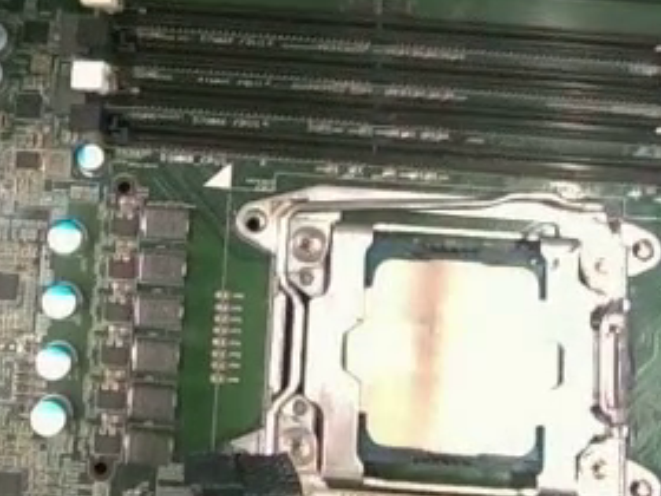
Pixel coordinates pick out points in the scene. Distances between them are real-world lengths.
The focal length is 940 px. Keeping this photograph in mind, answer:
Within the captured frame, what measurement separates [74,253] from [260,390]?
2.21 inches

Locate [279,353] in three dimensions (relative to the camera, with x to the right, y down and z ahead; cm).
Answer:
(-1.3, 2.5, 22.9)

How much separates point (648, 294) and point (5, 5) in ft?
0.578

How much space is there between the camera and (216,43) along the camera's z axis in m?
0.231

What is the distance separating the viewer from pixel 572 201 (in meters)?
0.242

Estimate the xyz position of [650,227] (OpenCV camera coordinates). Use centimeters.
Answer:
(7.8, -0.6, 24.8)

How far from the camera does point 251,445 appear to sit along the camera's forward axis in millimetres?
228

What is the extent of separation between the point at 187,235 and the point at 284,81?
46 millimetres

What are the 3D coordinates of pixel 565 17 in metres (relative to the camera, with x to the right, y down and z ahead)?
(0.059, -0.059, 0.245)

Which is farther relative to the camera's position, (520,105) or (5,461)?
(520,105)

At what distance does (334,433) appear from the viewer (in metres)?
0.227

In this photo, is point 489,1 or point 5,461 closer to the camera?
point 5,461

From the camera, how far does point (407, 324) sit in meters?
0.230

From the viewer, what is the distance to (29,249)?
0.734 feet

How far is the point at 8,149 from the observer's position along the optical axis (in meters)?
0.224

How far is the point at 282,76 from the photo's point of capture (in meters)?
0.233

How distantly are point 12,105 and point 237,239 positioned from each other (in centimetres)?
6.6

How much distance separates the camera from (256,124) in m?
0.232

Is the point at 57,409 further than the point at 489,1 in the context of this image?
No

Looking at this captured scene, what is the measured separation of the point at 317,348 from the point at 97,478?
6.1 centimetres

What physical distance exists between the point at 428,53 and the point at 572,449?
10.0 cm
